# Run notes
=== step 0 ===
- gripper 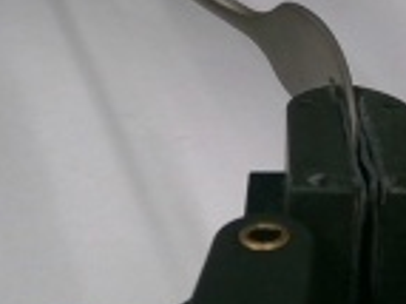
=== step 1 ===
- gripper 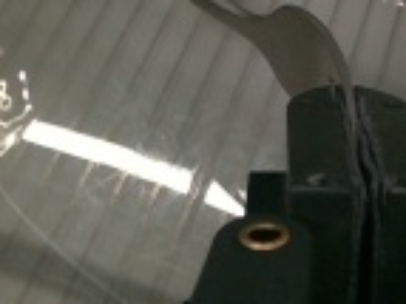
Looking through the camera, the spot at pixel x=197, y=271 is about 6.7 inches away.
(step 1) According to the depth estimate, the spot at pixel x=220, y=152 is 7.2 inches from the camera.
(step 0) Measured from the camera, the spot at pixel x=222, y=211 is 7.5 inches away.
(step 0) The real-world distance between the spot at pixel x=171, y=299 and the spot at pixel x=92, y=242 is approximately 1.2 inches.
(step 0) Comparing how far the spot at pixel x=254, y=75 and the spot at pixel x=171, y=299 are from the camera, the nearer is the spot at pixel x=171, y=299.
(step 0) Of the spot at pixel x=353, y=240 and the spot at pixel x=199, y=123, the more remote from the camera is the spot at pixel x=199, y=123.
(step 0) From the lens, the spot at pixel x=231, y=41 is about 8.7 inches away.
